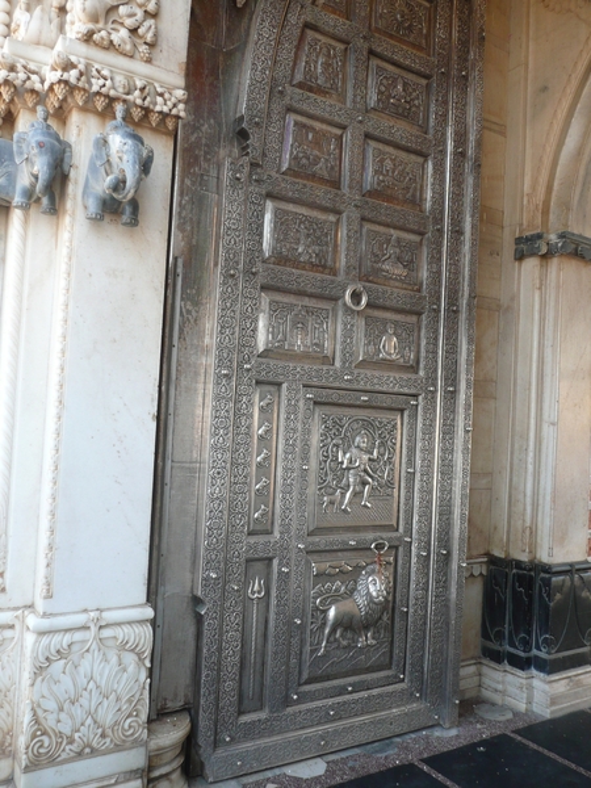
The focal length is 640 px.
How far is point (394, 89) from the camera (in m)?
3.118
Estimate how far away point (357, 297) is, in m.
2.943
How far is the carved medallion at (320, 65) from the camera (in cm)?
292.1
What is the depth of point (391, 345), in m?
3.061
